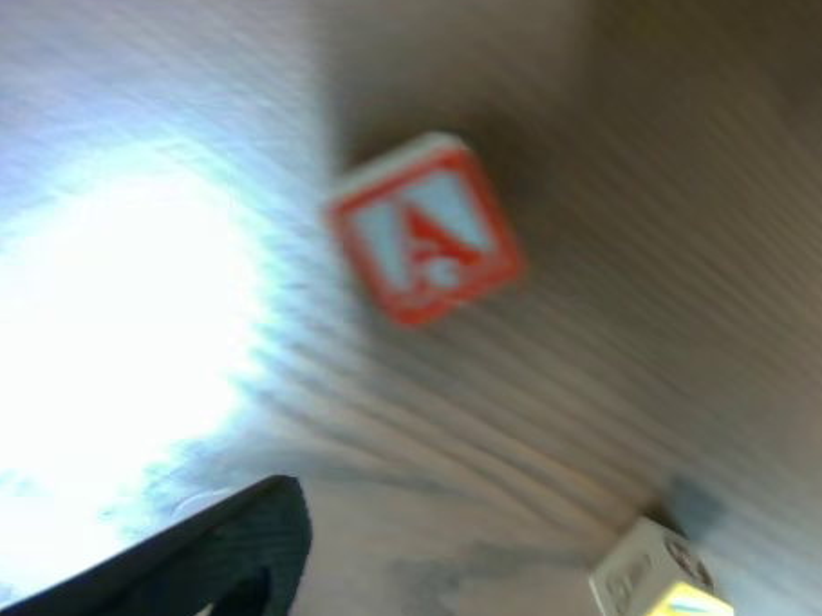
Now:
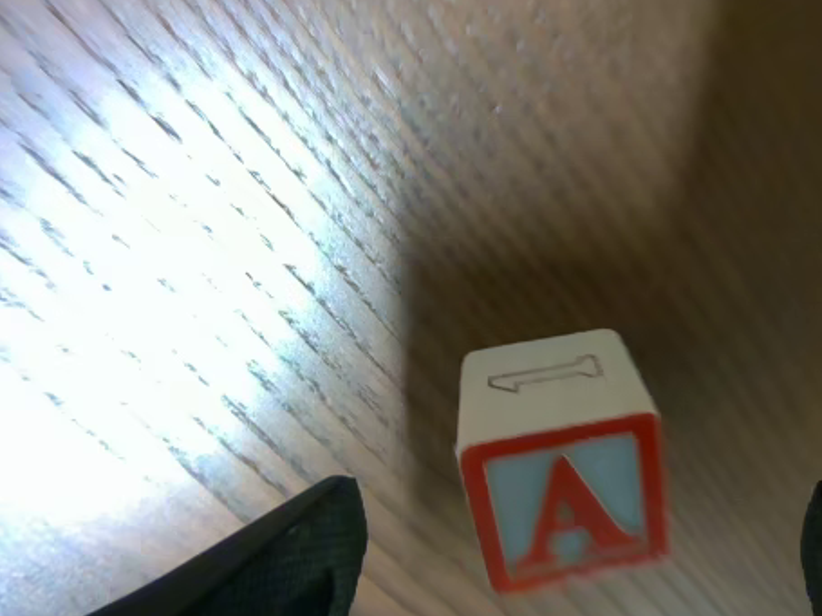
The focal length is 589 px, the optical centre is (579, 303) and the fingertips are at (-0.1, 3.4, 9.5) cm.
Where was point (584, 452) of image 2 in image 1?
[422, 194]
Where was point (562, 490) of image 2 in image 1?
[418, 228]
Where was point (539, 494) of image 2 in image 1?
[398, 233]
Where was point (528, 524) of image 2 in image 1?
[403, 262]
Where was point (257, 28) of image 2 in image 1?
out of view
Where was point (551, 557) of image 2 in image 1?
[431, 286]
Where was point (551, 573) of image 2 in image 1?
[437, 300]
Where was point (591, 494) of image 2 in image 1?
[441, 226]
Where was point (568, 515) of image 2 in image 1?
[431, 249]
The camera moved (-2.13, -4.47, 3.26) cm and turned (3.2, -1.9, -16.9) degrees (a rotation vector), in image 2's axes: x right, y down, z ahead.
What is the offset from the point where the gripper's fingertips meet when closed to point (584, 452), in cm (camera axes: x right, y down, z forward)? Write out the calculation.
Match in image 1: (422, 194)
Lens distortion: small
With the camera's turn undone = (422, 194) rotated by (-3.2, 1.9, 16.9) degrees = (477, 191)
Parallax in y = 191 - 452 = -261 px
Pixels from centre = 191 - 303 = -112 px
Depth = (focal length * move down - pixels from centre * move ahead) / parallax = (589 * (-4.47) - (-112) * 3.26) / (-261) = (-2632.83 - (-365.12)) / (-261) = -2267.71 / (-261) = 8.7 cm
Right of the camera = (x - centre x) * depth / focal length = (584 - 579) * 8.7 / 589 = 0.1 cm
Down from the camera = (y - centre y) * depth / focal length = (452 - 303) * 8.7 / 589 = 2.2 cm
Offset = (right, down, depth) - fingertips = (0.1, 2.2, 8.7) - (-0.1, 3.4, 9.5) = (0.2, -1.2, -0.8) cm
Between the fingers? maybe
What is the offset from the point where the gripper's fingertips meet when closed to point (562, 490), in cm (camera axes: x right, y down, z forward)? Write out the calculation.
Match in image 1: (418, 228)
Lens distortion: small
With the camera's turn undone = (418, 228) rotated by (-3.2, 1.9, 16.9) degrees = (463, 221)
Parallax in y = 221 - 490 = -269 px
Pixels from centre = 221 - 303 = -82 px
Depth = (focal length * move down - pixels from centre * move ahead) / parallax = (589 * (-4.47) - (-82) * 3.26) / (-269) = (-2632.83 - (-267.32)) / (-269) = -2365.51 / (-269) = 8.8 cm
Right of the camera = (x - centre x) * depth / focal length = (562 - 579) * 8.8 / 589 = -0.3 cm
Down from the camera = (y - centre y) * depth / focal length = (490 - 303) * 8.8 / 589 = 2.8 cm
Offset = (right, down, depth) - fingertips = (-0.3, 2.8, 8.8) - (-0.1, 3.4, 9.5) = (-0.2, -0.6, -0.7) cm
Between the fingers? yes
